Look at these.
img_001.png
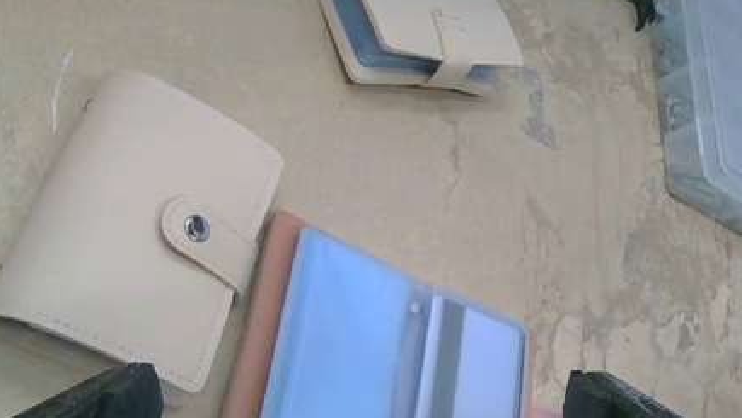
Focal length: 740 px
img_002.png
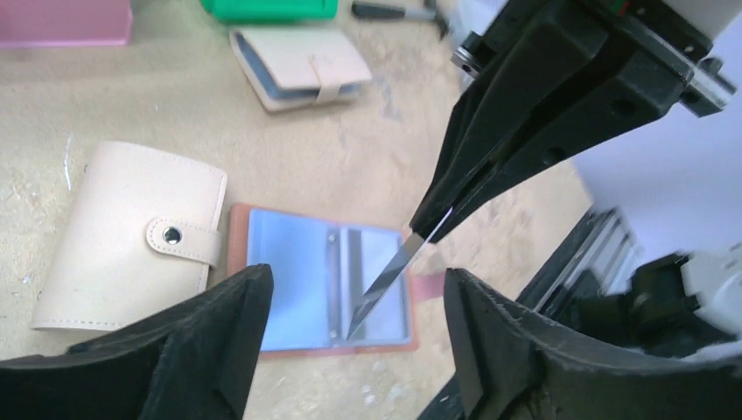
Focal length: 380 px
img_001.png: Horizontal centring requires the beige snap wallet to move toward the right.
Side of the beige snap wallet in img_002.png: left.
